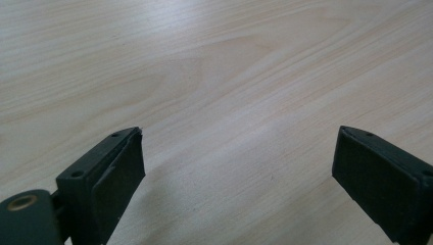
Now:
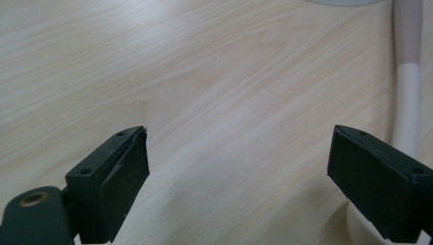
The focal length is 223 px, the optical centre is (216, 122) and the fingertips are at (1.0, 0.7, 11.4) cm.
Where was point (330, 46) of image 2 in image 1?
[397, 28]
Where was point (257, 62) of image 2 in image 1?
[320, 35]
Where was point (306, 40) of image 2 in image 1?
[372, 19]
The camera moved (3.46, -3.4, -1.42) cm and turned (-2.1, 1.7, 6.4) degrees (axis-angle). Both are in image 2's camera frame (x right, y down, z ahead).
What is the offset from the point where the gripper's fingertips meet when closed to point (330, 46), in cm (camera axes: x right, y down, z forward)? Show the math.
Match in image 1: (397, 28)
Lens distortion: small
Corrected for the turn = (397, 28) rotated by (2.1, -1.7, -6.4) degrees = (377, 1)
Shift in x = 377 − 330 = 47 px
Pixels from centre = 377 − 216 = 161 px
Depth = (focal length × move right − pixels from centre × move ahead) / shift = (223 × 3.46 − 161 × (-1.42)) / 47 = (771.58 − (-228.62)) / 47 = 1000.2 / 47 = 21.3 cm
Right of the camera ≈ 11.0 cm
Down from the camera ≈ -7.4 cm
Offset = (right, down, depth) − fingertips = (11.0, -7.4, 21.3) − (1.0, 0.7, 11.4) = (10.0, -8.1, 9.9) cm
Would the fingertips close on that exact spot? no
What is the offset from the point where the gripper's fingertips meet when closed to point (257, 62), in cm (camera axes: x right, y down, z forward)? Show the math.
Match in image 1: (320, 35)
Lens distortion: small
Corrected for the turn = (320, 35) rotated by (2.1, -1.7, -6.4) degrees = (303, 16)
Shift in x = 303 − 257 = 46 px
Pixels from centre = 303 − 216 = 87 px
Depth = (focal length × move right − pixels from centre × move ahead) / shift = (223 × 3.46 − 87 × (-1.42)) / 46 = (771.58 − (-123.54)) / 46 = 895.12 / 46 = 19.5 cm
Right of the camera = (x − centre x) × depth / focal length = (257 − 216) × 19.5 / 223 = 3.6 cm
Down from the camera = (y − centre y) × depth / focal length = (62 − 122) × 19.5 / 223 = -5.2 cm
Offset = (right, down, depth) − fingertips = (3.6, -5.2, 19.5) − (1.0, 0.7, 11.4) = (2.6, -5.9, 8.1) cm
Would the fingertips close on that exact spot? no
